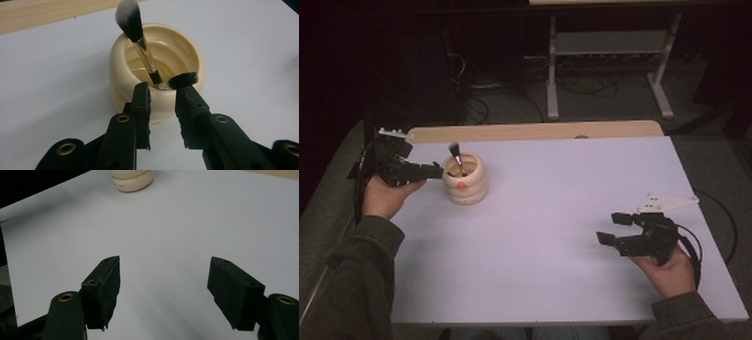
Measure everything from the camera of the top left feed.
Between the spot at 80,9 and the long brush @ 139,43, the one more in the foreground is the long brush @ 139,43.
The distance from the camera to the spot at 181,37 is 0.176 m.
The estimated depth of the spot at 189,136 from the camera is 0.078 m.
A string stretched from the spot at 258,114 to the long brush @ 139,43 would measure 0.259 m.
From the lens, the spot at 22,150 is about 0.178 m away.
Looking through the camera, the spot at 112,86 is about 0.172 m away.
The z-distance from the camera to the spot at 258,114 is 0.274 m.
